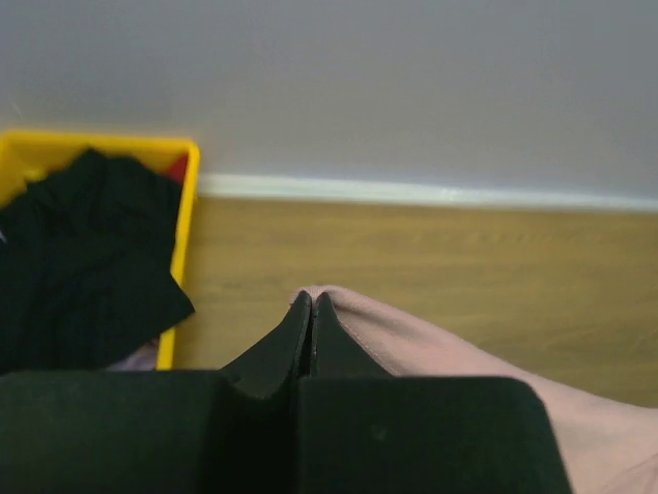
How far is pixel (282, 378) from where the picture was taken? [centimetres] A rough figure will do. About 7 centimetres
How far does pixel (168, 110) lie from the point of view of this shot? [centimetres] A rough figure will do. About 51 centimetres
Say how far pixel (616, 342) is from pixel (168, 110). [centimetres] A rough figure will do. About 67 centimetres
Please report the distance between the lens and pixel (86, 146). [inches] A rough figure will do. About 20 inches
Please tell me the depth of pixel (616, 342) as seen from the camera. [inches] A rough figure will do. About 22 inches
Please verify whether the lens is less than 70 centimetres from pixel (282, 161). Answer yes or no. Yes
